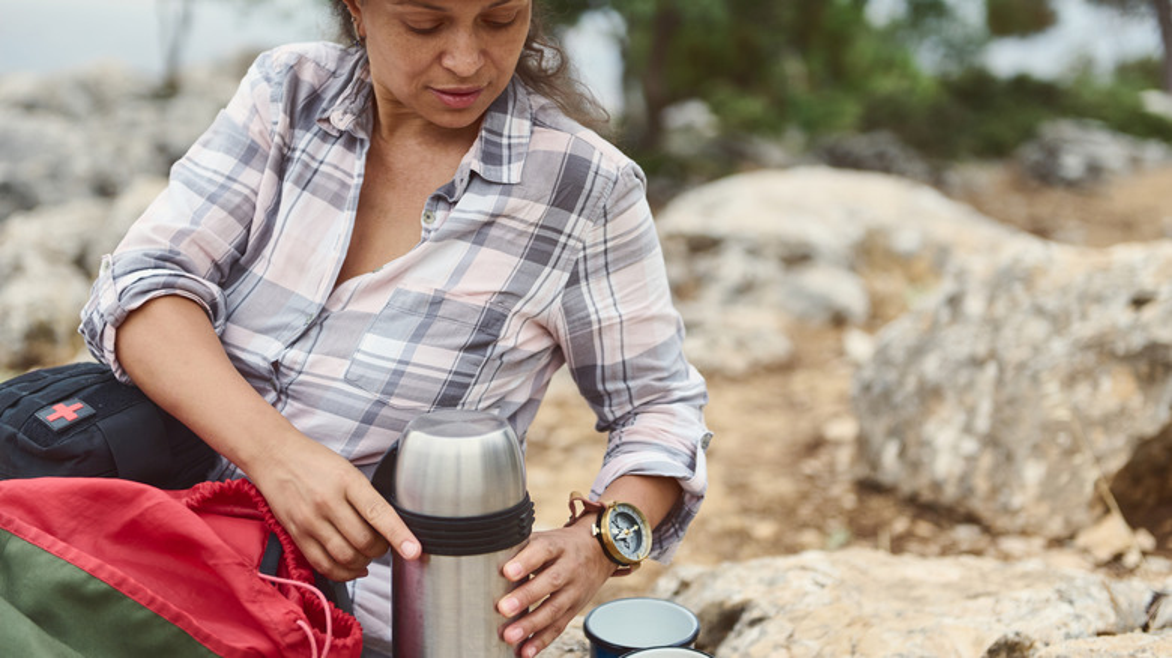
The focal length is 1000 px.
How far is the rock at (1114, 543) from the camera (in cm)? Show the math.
Endpoints: (1086, 527), (1137, 564)
True span ~ 20.3 cm
Apparent span = sqrt((1137 - 1086)**2 + (564 - 527)**2) = 63 px
Depth = focal length * true span / apparent span = 1000 * 20.3 / 63 = 322.2 cm
